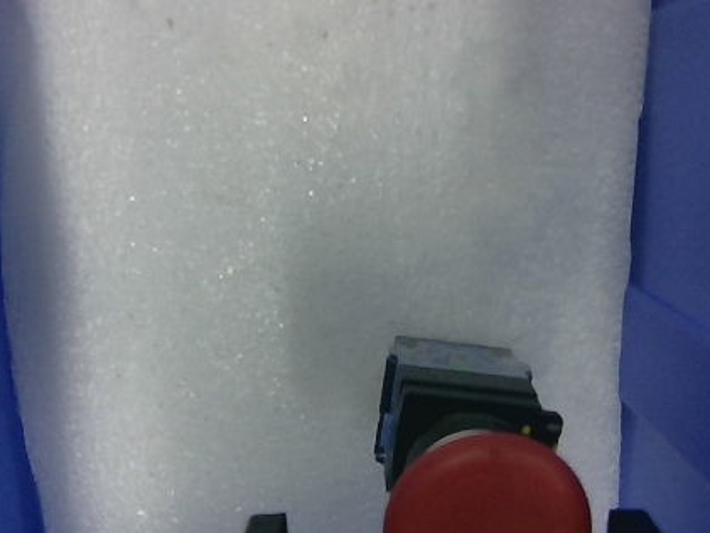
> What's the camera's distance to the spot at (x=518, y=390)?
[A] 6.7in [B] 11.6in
[A]
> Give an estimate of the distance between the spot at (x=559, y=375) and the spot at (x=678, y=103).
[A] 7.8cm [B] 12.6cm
[A]
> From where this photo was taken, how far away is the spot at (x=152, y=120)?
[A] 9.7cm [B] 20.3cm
[B]
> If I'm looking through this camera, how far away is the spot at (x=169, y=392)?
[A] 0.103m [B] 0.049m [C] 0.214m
[C]
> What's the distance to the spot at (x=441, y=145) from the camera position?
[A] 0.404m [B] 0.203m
[B]
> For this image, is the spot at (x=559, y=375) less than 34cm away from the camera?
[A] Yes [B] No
[A]
